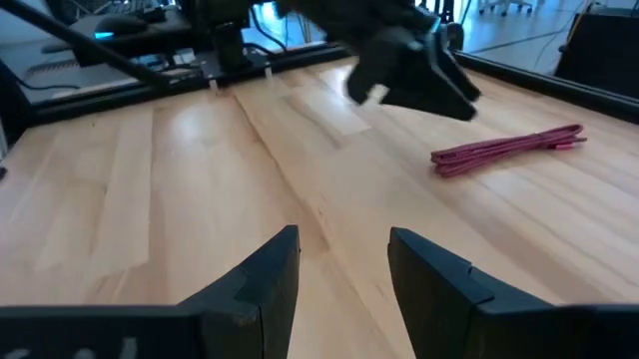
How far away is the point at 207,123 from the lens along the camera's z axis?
47.9cm

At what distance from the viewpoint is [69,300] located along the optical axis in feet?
0.794

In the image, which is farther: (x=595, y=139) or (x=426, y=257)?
(x=595, y=139)

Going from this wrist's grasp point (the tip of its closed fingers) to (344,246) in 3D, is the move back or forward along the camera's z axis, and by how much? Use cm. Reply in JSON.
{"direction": "forward", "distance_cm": 16.5}

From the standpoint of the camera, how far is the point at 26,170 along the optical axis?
1.342 ft

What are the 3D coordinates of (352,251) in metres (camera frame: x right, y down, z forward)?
(0.030, 0.058, 0.270)

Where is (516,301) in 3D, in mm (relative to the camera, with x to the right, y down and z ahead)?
(38, 23, 61)

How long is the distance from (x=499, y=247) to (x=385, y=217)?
95 millimetres

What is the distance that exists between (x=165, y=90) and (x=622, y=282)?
25.42 inches

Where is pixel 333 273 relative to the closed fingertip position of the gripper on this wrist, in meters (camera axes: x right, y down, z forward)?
(0.003, 0.053, 0.145)

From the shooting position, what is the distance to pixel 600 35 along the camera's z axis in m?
1.757

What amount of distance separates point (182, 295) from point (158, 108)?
0.406 metres

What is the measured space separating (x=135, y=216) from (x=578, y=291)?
1.234ft

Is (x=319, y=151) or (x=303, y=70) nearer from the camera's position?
(x=319, y=151)

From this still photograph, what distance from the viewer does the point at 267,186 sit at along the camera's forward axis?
0.337 m

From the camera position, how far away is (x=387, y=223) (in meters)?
0.285

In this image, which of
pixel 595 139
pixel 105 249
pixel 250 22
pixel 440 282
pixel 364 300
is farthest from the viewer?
pixel 250 22

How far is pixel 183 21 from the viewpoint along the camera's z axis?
846 mm

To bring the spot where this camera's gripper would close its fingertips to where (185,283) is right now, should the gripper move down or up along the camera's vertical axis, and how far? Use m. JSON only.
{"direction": "down", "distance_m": 0.060}

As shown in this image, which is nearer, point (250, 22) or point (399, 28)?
point (399, 28)

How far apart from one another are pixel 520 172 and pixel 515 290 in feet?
1.053

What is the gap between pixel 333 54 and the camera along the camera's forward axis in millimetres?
677

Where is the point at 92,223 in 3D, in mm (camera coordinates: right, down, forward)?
(-217, 41, 312)

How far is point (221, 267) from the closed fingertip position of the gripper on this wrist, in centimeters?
17.9

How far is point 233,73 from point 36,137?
0.323 meters

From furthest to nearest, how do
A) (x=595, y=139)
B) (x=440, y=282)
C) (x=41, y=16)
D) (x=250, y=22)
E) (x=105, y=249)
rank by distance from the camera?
(x=250, y=22)
(x=41, y=16)
(x=595, y=139)
(x=105, y=249)
(x=440, y=282)

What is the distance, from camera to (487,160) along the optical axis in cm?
34.1
